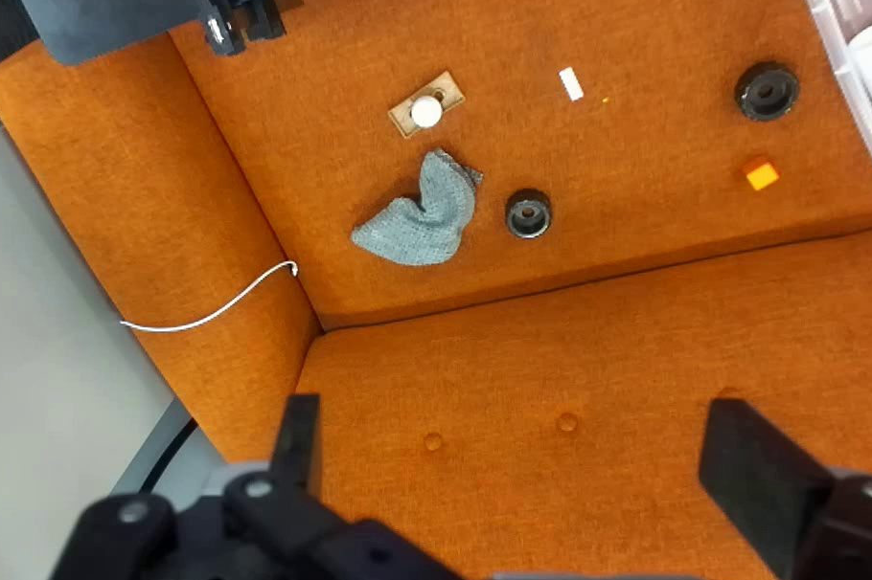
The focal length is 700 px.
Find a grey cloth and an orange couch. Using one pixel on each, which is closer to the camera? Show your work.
Grey cloth: pixel (427, 213), depth ≈ 91.5 cm
Orange couch: pixel (539, 505), depth ≈ 82.5 cm
Comparison: 82.5 < 91.5
Closer: orange couch
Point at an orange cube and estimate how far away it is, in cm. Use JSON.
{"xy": [761, 172], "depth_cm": 84.8}
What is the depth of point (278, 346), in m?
1.067
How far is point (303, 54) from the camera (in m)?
0.899
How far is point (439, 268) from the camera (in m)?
1.037
